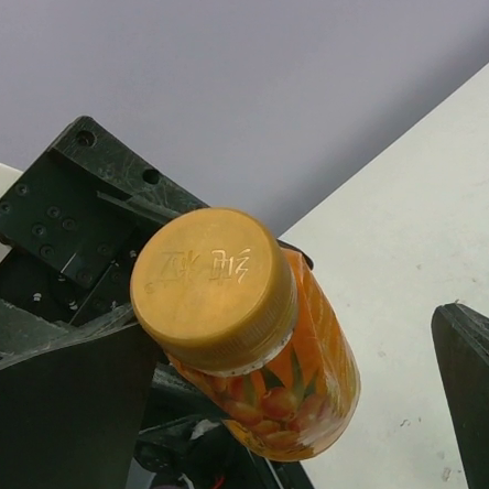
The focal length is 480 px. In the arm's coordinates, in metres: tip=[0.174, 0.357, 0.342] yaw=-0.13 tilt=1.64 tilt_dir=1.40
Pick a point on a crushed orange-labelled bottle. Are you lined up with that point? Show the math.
Crushed orange-labelled bottle: at (232, 308)
Where the gripper would land, going straight down: (327, 347)
Error right in the picture ≈ 0.002 m
Error up in the picture ≈ -0.023 m, after correcting for the viewing angle (in raw pixels, the point is above the landing spot)
Picture right, in the arm's axes = (cos(yaw), sin(yaw)) = (cos(-0.13), sin(-0.13)) = (0.992, -0.130)
Picture up, in the arm's axes = (-sin(yaw), cos(yaw)) = (0.130, 0.992)
Move = error right × picture right + error up × picture up = 0.002 × (0.992, -0.130) + (-0.023) × (0.130, 0.992) = (-0.001, -0.023) m
Goal = tip + move = (0.174, 0.357) + (-0.001, -0.023) = (0.173, 0.334) m
Length of the move = √((-0.001)² + (-0.023)²) = 0.023 m
Lined up (within 0.02 m)? 0.023 ≥ 0.02, so no
